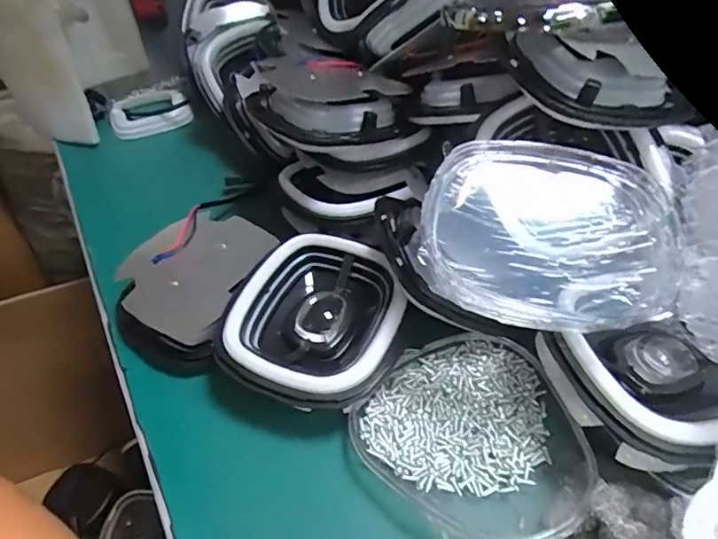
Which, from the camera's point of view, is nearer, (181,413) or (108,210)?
(181,413)

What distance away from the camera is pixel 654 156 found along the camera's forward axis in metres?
0.345

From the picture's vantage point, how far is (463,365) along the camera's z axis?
1.195 feet

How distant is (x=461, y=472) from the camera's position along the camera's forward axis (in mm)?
317

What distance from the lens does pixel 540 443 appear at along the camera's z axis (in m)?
0.324

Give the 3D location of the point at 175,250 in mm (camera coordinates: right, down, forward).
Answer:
(-151, -16, 415)

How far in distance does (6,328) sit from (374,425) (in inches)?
30.74

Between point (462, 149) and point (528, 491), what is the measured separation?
0.714 feet

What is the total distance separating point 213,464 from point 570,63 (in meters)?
0.358

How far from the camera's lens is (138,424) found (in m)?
0.373

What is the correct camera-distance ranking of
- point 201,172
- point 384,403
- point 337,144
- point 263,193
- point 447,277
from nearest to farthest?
point 447,277
point 384,403
point 337,144
point 263,193
point 201,172

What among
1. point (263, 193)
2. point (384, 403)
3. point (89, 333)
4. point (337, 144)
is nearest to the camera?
point (384, 403)

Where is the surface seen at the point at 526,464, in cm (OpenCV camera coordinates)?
(10.5, 12.2, 31.5)

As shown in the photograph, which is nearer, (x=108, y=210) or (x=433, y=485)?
(x=433, y=485)

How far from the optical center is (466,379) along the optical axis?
355mm

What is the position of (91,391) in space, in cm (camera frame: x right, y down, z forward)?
(-51.2, 23.3, 96.5)

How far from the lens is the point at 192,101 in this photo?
2.014ft

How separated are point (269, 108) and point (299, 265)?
5.42 inches

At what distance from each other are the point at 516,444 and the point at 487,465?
0.024m

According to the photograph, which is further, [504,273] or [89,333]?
[89,333]

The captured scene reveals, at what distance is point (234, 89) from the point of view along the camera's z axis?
0.552 meters

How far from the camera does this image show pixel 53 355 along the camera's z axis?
0.897m
